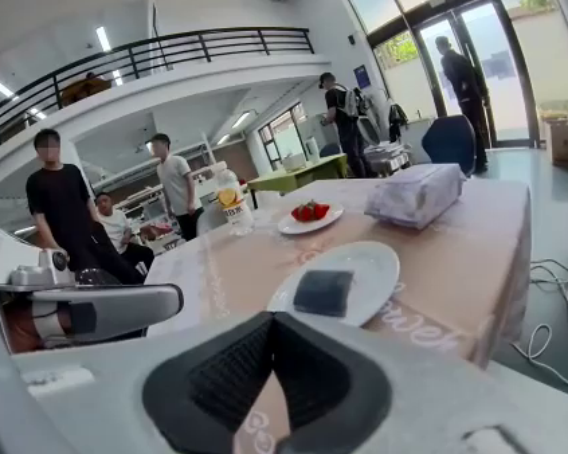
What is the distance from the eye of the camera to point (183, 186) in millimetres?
1884

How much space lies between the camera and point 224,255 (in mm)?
440

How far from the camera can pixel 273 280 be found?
29.7cm

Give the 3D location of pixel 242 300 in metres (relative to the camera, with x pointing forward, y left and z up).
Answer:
(0.275, 0.058, -0.103)

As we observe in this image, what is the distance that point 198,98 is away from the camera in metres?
2.979

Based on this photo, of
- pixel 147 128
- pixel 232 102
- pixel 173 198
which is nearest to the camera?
pixel 173 198

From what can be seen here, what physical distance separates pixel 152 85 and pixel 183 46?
3.571 ft

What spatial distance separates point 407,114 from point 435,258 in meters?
4.427

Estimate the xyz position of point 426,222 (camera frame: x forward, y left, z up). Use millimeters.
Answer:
(258, -203, 4)

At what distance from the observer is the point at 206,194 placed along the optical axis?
284.7 centimetres

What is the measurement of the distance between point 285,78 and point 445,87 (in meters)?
2.933

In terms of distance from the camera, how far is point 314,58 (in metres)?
3.467

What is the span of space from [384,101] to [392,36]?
50.96 inches

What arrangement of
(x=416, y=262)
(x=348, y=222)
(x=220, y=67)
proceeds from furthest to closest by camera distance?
1. (x=220, y=67)
2. (x=348, y=222)
3. (x=416, y=262)

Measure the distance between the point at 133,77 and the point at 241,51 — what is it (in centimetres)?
196.7

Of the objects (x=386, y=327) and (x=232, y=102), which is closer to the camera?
(x=386, y=327)

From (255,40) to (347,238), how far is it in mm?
4576

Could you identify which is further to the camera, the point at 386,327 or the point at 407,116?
the point at 407,116

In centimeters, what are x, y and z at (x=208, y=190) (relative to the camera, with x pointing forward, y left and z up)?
(286.9, 112.2, 54.3)

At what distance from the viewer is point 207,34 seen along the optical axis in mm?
2578

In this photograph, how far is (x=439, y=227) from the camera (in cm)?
25.4

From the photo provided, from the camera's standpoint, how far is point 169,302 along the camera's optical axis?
116 millimetres
